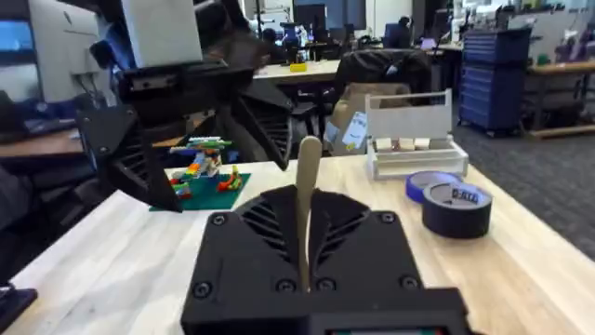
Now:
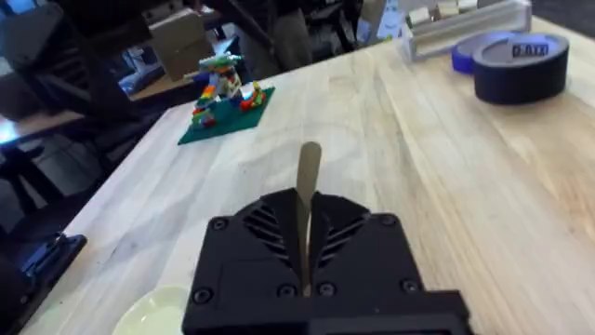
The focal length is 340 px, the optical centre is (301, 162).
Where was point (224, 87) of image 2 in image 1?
[207, 167]
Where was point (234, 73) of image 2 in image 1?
[218, 155]
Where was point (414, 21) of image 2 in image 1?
[379, 147]
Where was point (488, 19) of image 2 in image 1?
[436, 159]
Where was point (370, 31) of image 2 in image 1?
[336, 134]
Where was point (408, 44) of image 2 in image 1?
[372, 164]
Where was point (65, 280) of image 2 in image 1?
out of view
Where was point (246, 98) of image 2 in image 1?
[224, 179]
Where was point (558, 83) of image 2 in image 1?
[483, 227]
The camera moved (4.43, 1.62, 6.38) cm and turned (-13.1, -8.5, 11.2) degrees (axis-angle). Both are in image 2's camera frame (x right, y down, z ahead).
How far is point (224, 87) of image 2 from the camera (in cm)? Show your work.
Match in image 1: (207, 167)
Lens distortion: small
Corrected for the turn = (207, 167) rotated by (13.1, 8.5, -11.2) degrees = (253, 103)
Shift in x = 253 − 224 = 29 px
Pixels from centre = 253 − 301 = -48 px
Depth = (focal length × move right − pixels from centre × move ahead) ÷ shift = (340 × 4.43 − (-48) × 6.38) ÷ 29 = (1506.2 − (-306.24)) ÷ 29 = 1812.44 ÷ 29 = 62.5 cm
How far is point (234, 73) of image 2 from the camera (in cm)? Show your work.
Match in image 1: (218, 155)
Lens distortion: small
Corrected for the turn = (218, 155) rotated by (13.1, 8.5, -11.2) degrees = (261, 89)
Shift in x = 261 − 234 = 27 px
Pixels from centre = 261 − 301 = -40 px
Depth = (focal length × move right − pixels from centre × move ahead) ÷ shift = (340 × 4.43 − (-40) × 6.38) ÷ 27 = (1506.2 − (-255.2)) ÷ 27 = 1761.4 ÷ 27 = 65.2 cm
